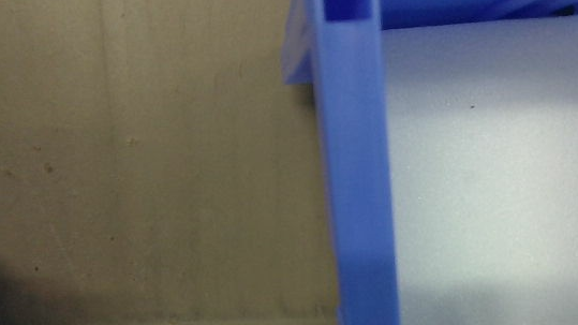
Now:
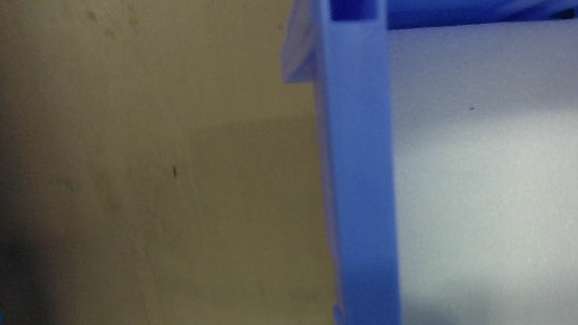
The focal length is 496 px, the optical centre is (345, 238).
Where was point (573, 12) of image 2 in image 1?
moved
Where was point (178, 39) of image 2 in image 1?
out of view
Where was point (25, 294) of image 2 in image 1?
out of view
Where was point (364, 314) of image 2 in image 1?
moved
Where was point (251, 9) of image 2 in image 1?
out of view
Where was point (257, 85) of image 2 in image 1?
out of view
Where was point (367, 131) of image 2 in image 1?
moved
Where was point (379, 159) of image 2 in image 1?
moved
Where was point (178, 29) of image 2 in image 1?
out of view
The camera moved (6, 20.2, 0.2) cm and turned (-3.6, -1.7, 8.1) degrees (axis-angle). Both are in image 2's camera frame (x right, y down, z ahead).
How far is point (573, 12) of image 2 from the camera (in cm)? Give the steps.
Same point in image 1: it moved, so can't triangulate
Depth ≈ 18.9 cm
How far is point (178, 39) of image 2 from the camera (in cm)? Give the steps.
Same point in image 1: out of view, so can't triangulate
Depth ≈ 27.2 cm
